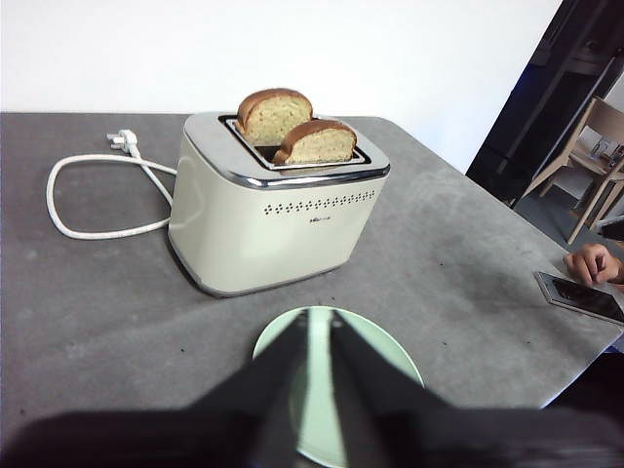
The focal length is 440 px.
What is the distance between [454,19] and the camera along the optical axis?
1.171 meters

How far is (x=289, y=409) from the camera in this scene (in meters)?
0.102

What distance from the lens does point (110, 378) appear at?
1.396ft

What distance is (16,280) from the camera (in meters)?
0.477

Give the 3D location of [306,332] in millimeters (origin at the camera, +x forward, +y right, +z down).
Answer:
(542, -15, 121)

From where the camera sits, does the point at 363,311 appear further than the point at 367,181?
Yes

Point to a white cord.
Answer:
(51,190)

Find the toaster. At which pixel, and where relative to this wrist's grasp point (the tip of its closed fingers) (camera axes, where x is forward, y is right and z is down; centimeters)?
(273, 210), offset (34.4, -4.9, -5.6)

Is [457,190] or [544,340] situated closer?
[544,340]

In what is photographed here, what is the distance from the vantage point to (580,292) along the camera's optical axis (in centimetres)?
82.6

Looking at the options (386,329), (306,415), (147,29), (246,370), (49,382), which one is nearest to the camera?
(246,370)

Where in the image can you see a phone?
[578,297]

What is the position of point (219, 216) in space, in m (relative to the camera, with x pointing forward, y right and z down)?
(0.464, -0.104, -0.019)

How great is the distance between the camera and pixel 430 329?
2.038 ft

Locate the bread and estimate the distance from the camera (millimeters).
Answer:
[316, 145], 484 millimeters

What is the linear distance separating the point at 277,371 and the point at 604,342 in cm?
81.4

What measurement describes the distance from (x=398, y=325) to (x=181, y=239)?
0.308 meters

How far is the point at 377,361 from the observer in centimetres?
9.7

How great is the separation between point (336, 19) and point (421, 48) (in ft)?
1.025

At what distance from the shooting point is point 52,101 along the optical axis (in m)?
0.750

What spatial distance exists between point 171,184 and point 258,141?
0.824 ft
